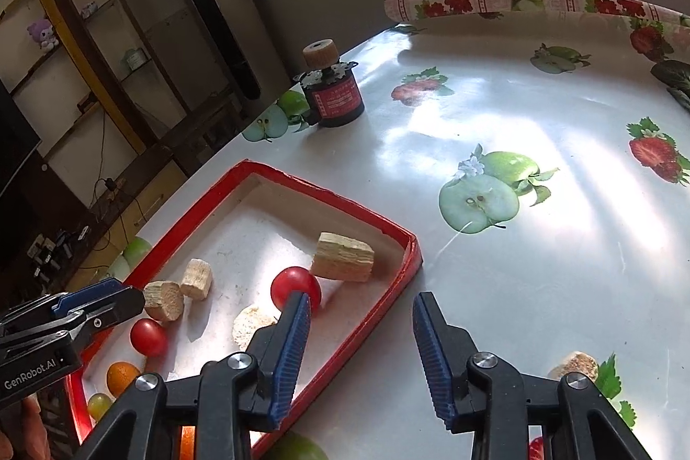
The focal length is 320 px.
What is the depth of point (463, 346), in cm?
8.5
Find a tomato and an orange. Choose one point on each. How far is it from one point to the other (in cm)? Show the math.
Tomato: at (293, 278), depth ≈ 19.2 cm
Orange: at (122, 374), depth ≈ 17.7 cm
Difference in the image plane ≈ 16.6 cm
Depth difference = 19.2 − 17.7 = 1.5 cm
Straight-line distance = √(difference in the image plane² + depth difference²) = √(16.6² + 1.5²) = 16.7 cm
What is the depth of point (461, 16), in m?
0.407
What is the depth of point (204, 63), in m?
1.680
